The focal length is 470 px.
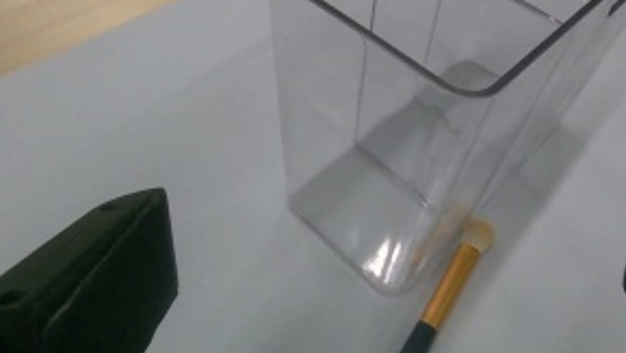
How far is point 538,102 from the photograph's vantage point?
5.02 inches

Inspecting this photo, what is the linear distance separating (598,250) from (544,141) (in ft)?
0.178

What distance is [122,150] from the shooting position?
0.203 meters

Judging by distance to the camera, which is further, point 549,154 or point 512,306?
point 549,154

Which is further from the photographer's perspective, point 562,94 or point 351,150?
point 562,94

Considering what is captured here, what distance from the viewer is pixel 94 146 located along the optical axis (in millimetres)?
204

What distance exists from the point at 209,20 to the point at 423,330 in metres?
0.190

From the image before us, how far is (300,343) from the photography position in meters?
0.157

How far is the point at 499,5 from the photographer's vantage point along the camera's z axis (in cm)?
14.6

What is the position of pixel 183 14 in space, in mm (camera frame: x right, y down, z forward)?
(-69, -87, 256)

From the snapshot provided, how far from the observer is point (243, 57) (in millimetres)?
237

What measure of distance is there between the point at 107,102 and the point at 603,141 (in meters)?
0.229

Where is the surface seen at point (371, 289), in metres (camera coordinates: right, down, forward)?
(0.021, 0.041, 0.168)

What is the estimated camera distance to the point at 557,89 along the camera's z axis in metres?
0.140

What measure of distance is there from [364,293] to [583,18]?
11.1 centimetres

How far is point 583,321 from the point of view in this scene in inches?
6.32

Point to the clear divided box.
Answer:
(458, 76)
